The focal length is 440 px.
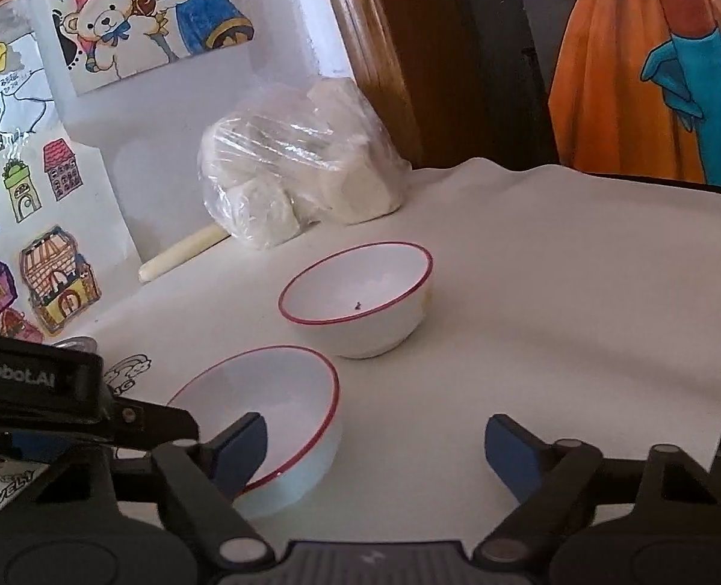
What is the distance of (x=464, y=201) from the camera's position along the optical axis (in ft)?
1.297

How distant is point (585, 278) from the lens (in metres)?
0.235

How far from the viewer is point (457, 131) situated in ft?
1.947

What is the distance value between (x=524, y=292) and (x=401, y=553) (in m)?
0.210

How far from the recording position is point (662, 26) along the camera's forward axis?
1.319ft

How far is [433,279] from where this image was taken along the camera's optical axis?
28.7 cm

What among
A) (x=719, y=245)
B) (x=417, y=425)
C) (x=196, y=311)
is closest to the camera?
(x=417, y=425)

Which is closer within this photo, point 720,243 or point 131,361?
point 720,243

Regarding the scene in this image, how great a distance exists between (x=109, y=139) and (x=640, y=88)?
2.191 feet

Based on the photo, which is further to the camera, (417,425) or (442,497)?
(417,425)

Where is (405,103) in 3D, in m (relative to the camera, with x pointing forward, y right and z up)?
(0.524, 0.055, 0.238)

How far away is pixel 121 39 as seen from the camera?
390mm

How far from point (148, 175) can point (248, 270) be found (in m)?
0.182

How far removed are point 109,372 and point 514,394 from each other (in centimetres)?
29.8

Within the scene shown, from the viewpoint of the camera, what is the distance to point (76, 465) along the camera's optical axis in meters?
0.072

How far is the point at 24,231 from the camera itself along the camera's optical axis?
14.17 inches

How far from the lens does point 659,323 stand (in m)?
0.181

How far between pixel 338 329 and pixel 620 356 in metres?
0.130

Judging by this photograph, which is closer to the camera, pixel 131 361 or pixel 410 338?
pixel 410 338

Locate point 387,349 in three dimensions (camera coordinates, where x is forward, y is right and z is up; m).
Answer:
(0.226, 0.014, -0.029)

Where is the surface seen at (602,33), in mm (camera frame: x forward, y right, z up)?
(471, 327, 363)

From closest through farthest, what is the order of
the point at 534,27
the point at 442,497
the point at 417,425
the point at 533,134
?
the point at 442,497, the point at 417,425, the point at 534,27, the point at 533,134

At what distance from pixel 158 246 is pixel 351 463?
0.393 metres
